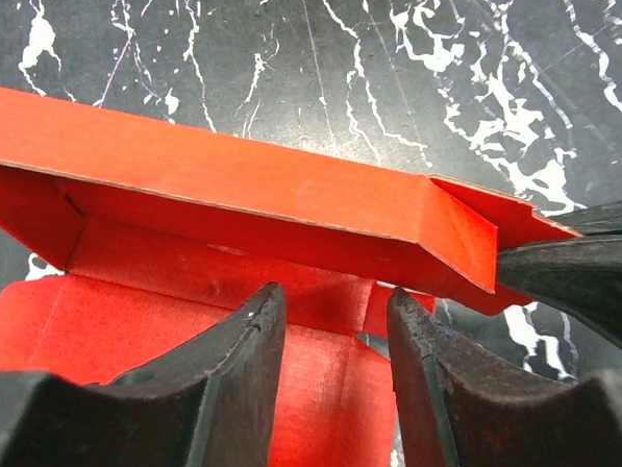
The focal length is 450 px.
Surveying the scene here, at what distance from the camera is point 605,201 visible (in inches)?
8.28

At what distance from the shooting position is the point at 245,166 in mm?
112

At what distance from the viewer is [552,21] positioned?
0.794 feet

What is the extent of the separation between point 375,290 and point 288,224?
6.0 centimetres

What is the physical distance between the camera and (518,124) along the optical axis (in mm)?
220

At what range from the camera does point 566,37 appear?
0.239 meters

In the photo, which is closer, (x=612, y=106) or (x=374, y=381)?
(x=374, y=381)

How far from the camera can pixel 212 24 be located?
22.6 cm

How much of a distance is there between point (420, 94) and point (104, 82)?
14.8 centimetres

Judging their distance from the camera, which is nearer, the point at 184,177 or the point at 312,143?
the point at 184,177

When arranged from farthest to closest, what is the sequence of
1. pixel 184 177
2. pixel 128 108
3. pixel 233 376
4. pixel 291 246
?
pixel 128 108, pixel 291 246, pixel 184 177, pixel 233 376

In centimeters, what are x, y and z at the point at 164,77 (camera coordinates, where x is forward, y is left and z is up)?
(21.5, 6.8, 7.2)

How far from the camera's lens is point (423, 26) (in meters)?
0.234

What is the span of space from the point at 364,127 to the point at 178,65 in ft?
0.302

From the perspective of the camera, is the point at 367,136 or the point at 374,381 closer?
the point at 374,381

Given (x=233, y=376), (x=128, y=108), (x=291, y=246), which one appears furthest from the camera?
(x=128, y=108)

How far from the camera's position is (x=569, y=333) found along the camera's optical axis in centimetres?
18.9

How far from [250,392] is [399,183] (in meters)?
0.060

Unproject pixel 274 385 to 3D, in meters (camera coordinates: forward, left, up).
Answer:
(0.132, 0.010, -0.044)

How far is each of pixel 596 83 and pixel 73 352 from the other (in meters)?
0.277

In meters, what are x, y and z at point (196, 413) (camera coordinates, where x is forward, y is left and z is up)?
(0.063, 0.016, -0.025)

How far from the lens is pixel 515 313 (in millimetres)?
191

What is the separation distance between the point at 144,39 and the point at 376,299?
0.164m
